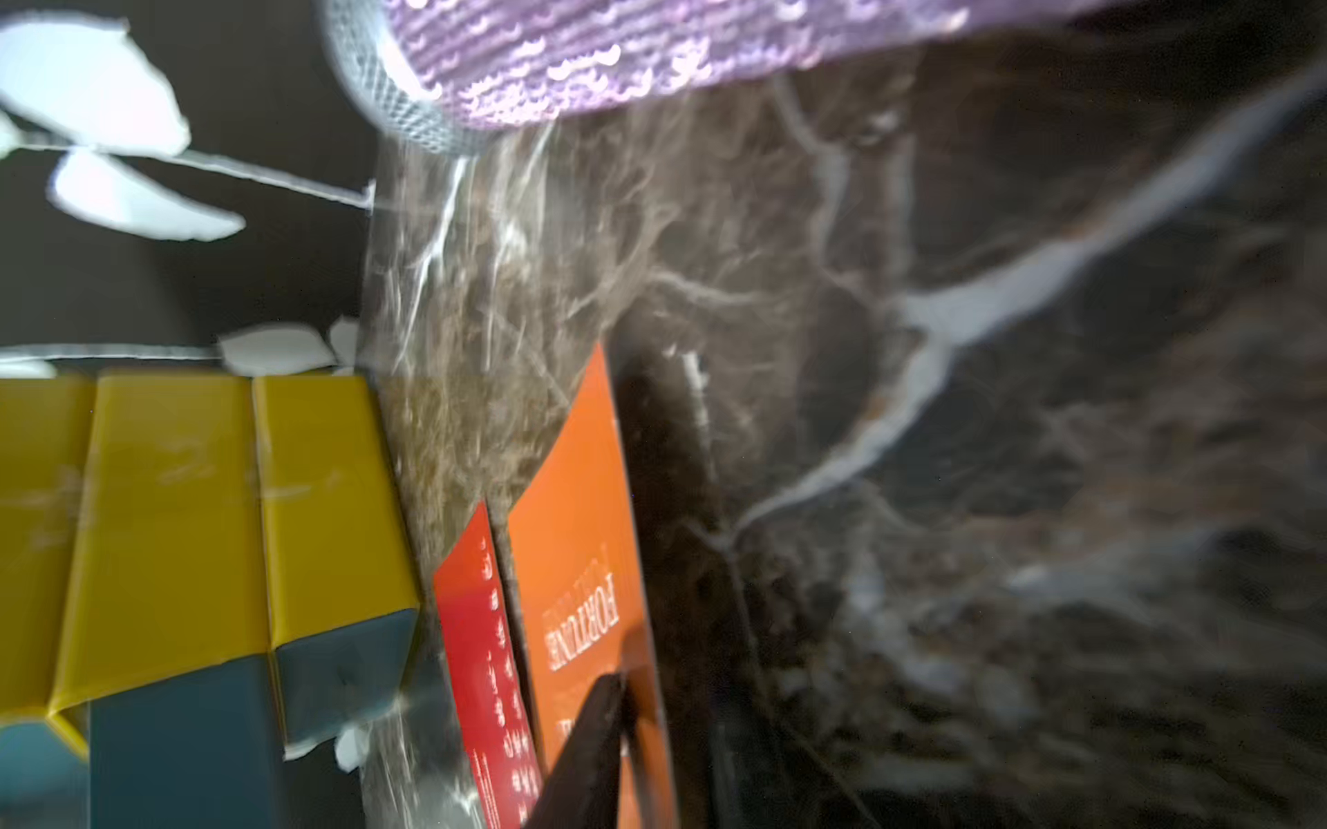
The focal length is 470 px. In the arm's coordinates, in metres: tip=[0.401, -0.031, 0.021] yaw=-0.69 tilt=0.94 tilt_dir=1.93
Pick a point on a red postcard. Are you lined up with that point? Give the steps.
Red postcard: pixel (480, 646)
Going straight down, the gripper lands at: (658, 691)
Offset right in the picture ≈ -0.143 m
Offset up in the picture ≈ -0.051 m, ignoring height (the point only appears above the landing spot because of the viewpoint)
Picture right, in the arm's axes = (cos(yaw), sin(yaw)) = (cos(-0.69), sin(-0.69)) = (0.771, -0.637)
Picture up, in the arm's axes = (-sin(yaw), cos(yaw)) = (0.637, 0.771)
Move = offset right × picture right + offset up × picture up = -0.143 × (0.771, -0.637) + (-0.051) × (0.637, 0.771) = (-0.143, 0.052) m
New position = tip + move = (0.401, -0.031) + (-0.143, 0.052) = (0.258, 0.021) m
Distance to move = √((-0.143)² + 0.052²) = 0.152 m
Lined up (within 0.02 m)? 0.152 ≥ 0.02, so no
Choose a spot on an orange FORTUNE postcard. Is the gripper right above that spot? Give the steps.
Orange FORTUNE postcard: pixel (573, 559)
Going straight down, the gripper lands at: (658, 691)
Offset right in the picture ≈ -0.035 m
Offset up in the picture ≈ 0.017 m
Picture right, in the arm's axes = (cos(yaw), sin(yaw)) = (cos(-0.69), sin(-0.69)) = (0.771, -0.637)
Picture up, in the arm's axes = (-sin(yaw), cos(yaw)) = (0.637, 0.771)
Move = offset right × picture right + offset up × picture up = -0.035 × (0.771, -0.637) + 0.017 × (0.637, 0.771) = (-0.016, 0.035) m
New position = tip + move = (0.401, -0.031) + (-0.016, 0.035) = (0.385, 0.004) m
Distance to move = √((-0.016)² + 0.035²) = 0.038 m
Lined up (within 0.02 m)? 0.038 ≥ 0.02, so no
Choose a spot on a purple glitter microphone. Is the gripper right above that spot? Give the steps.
Purple glitter microphone: pixel (647, 50)
Going straight down, the gripper lands at: (658, 691)
Offset right in the picture ≈ 0.012 m, ignoring height (the point only appears left of the landing spot because of the viewpoint)
Offset up in the picture ≈ 0.107 m
Picture right, in the arm's axes = (cos(yaw), sin(yaw)) = (cos(-0.69), sin(-0.69)) = (0.771, -0.637)
Picture up, in the arm's axes = (-sin(yaw), cos(yaw)) = (0.637, 0.771)
Move = offset right × picture right + offset up × picture up = 0.012 × (0.771, -0.637) + 0.107 × (0.637, 0.771) = (0.077, 0.075) m
New position = tip + move = (0.401, -0.031) + (0.077, 0.075) = (0.478, 0.044) m
Distance to move = √(0.077² + 0.075²) = 0.107 m
Lined up (within 0.02 m)? 0.107 ≥ 0.02, so no
